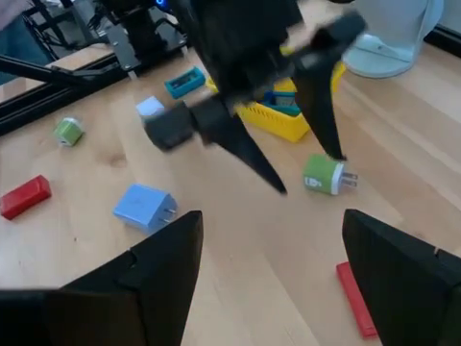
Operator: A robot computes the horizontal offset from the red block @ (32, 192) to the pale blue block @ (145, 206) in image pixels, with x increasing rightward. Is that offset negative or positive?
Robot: positive
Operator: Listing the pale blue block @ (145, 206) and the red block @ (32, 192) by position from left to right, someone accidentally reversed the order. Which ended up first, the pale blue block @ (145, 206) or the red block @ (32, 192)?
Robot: the pale blue block
